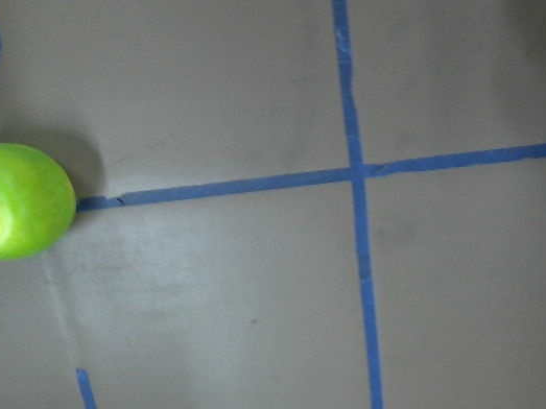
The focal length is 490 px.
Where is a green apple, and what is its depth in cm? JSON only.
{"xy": [17, 200], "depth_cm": 31.0}
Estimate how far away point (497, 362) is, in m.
0.395
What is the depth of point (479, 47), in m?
0.328
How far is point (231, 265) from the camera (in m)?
0.378
